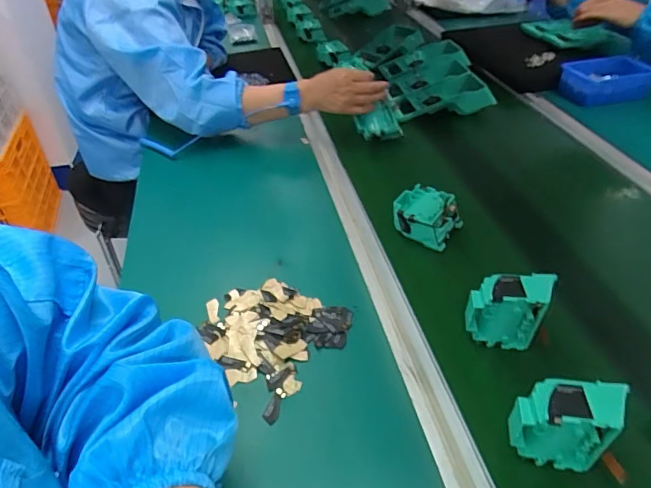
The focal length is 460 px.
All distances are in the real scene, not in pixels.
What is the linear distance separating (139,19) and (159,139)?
7.80 inches

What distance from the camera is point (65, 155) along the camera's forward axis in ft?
6.330

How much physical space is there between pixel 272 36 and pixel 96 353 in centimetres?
124.6

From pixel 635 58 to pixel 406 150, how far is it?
59.8 centimetres

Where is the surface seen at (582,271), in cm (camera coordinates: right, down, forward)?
(32.9, 3.5, 62.6)

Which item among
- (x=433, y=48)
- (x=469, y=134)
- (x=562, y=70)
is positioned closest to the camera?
(x=469, y=134)

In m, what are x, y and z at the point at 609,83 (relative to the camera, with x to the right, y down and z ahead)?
(0.549, -0.313, 0.952)

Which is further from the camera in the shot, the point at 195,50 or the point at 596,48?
the point at 596,48

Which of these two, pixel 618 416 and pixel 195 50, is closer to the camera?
pixel 618 416

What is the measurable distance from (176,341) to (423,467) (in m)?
0.239

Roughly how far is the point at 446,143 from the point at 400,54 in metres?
0.368

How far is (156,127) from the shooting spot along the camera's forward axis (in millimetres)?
824

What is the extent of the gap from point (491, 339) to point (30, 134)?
187.2 centimetres

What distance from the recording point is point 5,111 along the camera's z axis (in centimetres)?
152.1

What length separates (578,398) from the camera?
0.374 meters

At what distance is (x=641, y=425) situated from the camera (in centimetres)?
44.0

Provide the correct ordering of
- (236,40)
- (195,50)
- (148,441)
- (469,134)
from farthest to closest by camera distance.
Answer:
(236,40) → (469,134) → (195,50) → (148,441)

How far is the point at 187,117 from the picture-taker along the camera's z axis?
2.503 ft

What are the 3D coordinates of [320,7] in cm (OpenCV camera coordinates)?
(-1.8, -78.5, 153.8)

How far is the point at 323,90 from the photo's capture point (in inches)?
30.42

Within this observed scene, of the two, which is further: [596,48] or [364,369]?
[596,48]

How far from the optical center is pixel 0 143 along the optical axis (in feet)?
4.903

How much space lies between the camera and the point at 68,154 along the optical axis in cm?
192.8
